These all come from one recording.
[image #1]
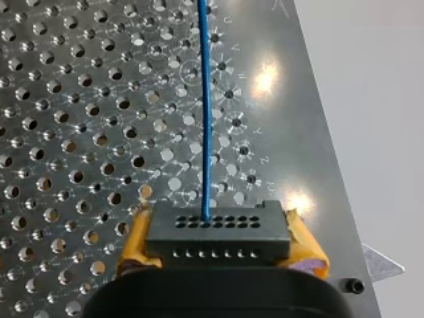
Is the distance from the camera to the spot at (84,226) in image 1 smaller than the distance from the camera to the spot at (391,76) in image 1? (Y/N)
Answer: Y.
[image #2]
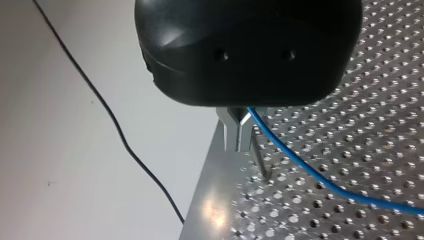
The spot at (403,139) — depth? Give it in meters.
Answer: 0.320 m.
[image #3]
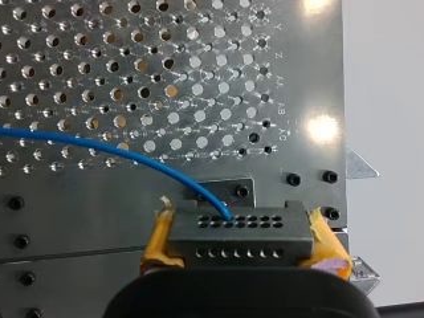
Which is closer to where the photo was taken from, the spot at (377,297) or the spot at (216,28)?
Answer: The spot at (216,28).
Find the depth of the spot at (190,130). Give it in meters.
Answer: 0.306 m.
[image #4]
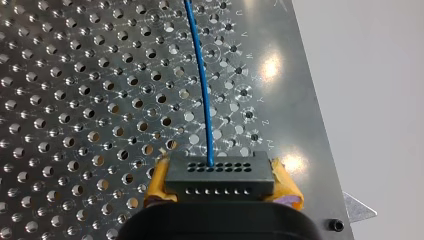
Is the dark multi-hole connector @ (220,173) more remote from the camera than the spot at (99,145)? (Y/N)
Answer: N.
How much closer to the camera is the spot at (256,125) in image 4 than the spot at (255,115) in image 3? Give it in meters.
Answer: 0.049 m.
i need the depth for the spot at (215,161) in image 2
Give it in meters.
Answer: 0.362 m.
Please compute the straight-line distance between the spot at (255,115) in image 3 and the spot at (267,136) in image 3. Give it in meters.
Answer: 0.018 m.
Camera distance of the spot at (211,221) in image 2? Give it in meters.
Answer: 0.329 m.
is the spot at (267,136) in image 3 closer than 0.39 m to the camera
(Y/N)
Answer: Y.
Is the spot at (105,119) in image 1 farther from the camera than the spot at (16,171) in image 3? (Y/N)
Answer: N.
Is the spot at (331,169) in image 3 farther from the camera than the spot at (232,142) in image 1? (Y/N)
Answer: Y.
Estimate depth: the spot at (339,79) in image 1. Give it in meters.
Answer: 0.294 m.
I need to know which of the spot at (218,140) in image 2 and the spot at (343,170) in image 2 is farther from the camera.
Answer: The spot at (218,140) in image 2.
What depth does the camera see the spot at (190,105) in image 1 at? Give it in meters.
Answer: 0.268 m.
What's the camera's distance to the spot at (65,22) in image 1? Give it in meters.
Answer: 0.266 m.
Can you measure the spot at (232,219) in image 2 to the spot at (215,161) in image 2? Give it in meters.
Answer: 0.071 m.
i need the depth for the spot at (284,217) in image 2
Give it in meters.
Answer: 0.312 m.
